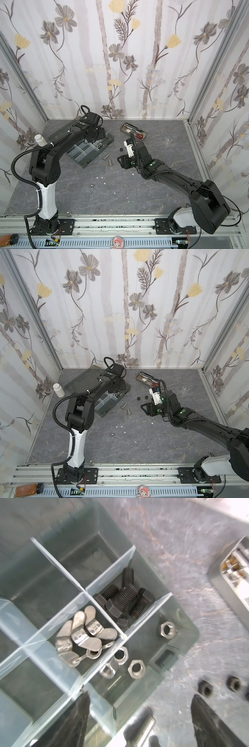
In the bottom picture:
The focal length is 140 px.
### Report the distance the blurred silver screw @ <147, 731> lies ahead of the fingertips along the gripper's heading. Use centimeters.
Something like 4.8 cm.

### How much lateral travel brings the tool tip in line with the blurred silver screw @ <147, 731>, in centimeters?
That's 1.1 cm to the right.

